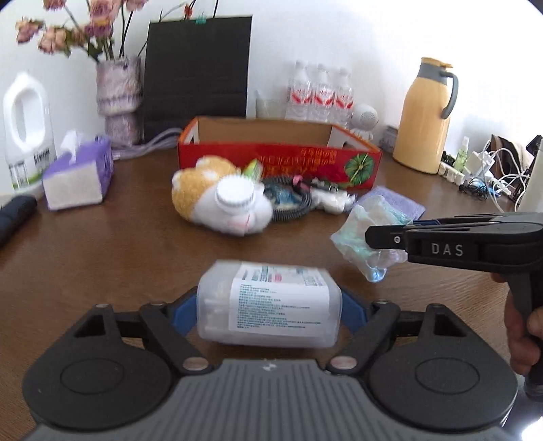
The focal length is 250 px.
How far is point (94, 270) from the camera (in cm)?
20.6
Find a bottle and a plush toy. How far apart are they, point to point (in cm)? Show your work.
Bottle: at (300, 92), depth ≈ 58.9 cm
Plush toy: at (210, 195), depth ≈ 25.3 cm
Offset in the image plane ≈ 34.5 cm
Depth offset = 58.9 − 25.3 = 33.6 cm
Distance = √(offset in the image plane² + depth offset²) = √(34.5² + 33.6²) = 48.2 cm
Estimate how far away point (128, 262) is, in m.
0.22
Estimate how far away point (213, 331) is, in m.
0.12
